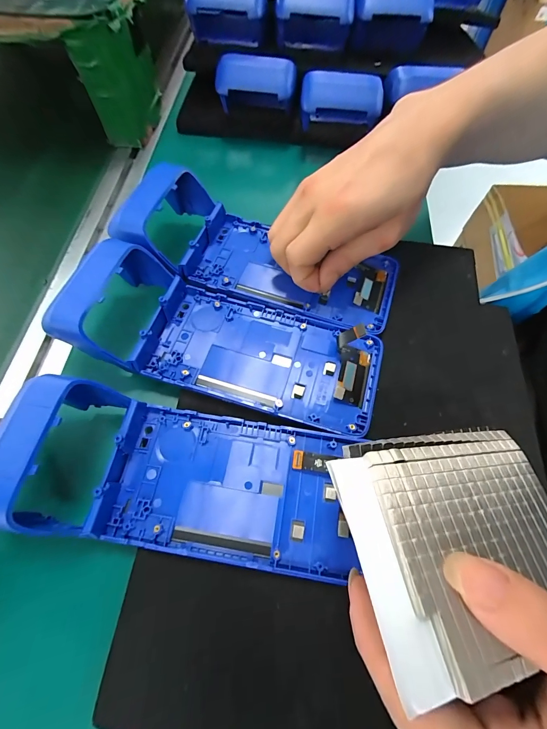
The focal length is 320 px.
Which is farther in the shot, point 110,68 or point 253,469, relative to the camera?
point 110,68

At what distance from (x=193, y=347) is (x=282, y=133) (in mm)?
295

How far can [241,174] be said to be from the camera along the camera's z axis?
377 millimetres

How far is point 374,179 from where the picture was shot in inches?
7.93

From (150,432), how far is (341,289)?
0.182 m

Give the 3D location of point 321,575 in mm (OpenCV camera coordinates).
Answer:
(26, 114, 174)

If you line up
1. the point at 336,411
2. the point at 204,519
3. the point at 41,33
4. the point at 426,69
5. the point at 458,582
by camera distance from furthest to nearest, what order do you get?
the point at 426,69 > the point at 41,33 > the point at 336,411 > the point at 204,519 > the point at 458,582

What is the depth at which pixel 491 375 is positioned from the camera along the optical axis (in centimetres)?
24.3

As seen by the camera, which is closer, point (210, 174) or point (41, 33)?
point (41, 33)

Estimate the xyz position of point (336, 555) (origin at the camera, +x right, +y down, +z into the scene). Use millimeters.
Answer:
(35, 106, 179)

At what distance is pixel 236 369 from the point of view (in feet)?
0.766

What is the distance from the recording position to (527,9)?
164.3cm

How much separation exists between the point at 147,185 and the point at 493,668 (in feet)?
1.072

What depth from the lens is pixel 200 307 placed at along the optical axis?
252 mm

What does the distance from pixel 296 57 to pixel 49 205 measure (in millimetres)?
355

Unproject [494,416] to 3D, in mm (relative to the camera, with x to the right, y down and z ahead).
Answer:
(159, 37, 231)

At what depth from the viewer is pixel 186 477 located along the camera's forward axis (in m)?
0.198

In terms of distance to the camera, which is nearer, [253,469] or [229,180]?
[253,469]

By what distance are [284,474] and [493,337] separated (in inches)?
7.62

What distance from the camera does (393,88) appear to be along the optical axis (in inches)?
12.97

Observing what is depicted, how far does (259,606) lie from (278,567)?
0.224ft

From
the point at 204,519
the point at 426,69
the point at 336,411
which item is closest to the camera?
the point at 204,519

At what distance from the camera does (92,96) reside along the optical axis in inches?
12.28
